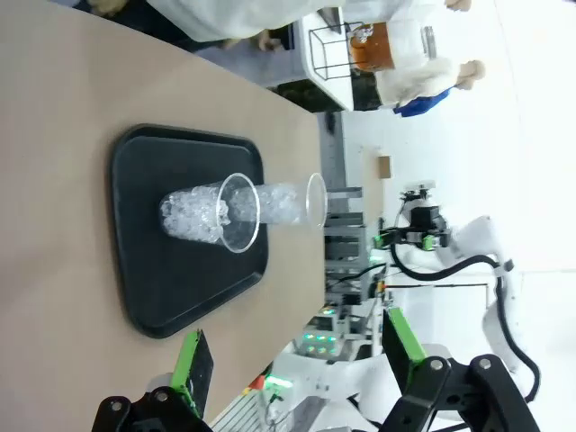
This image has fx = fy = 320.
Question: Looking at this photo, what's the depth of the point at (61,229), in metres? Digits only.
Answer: 0.267

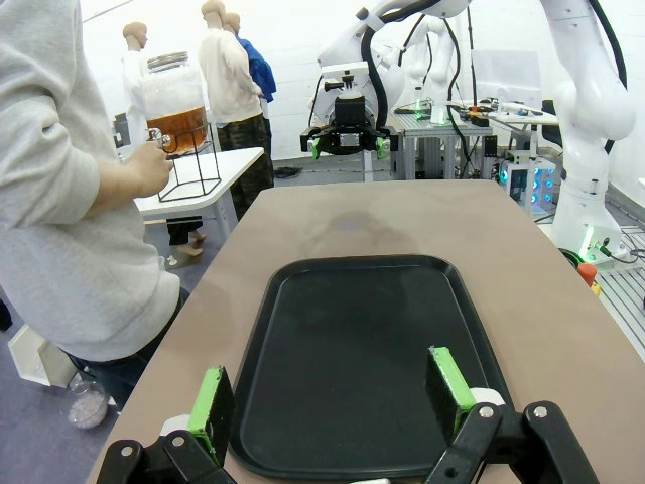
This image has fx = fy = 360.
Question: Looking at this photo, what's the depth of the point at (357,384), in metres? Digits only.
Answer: 0.357

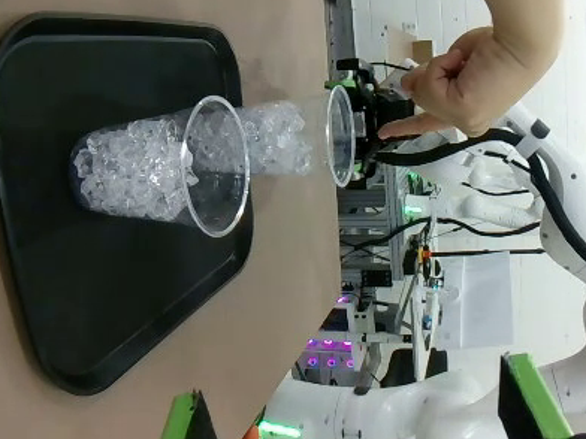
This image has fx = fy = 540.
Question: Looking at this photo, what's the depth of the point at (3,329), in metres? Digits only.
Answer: 0.310

